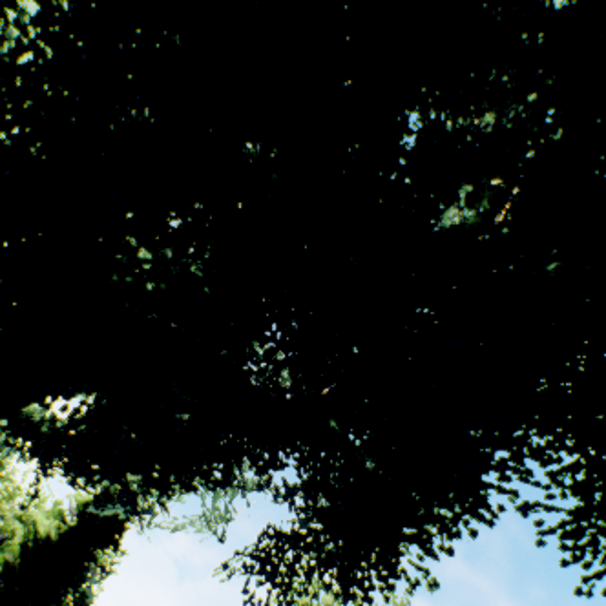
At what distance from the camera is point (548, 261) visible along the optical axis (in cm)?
1232

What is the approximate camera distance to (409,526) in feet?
53.4

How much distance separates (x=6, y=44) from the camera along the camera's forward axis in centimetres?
1503

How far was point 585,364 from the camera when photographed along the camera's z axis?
47.3ft

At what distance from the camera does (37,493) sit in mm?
18074

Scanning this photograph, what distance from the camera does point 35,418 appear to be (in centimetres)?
2071
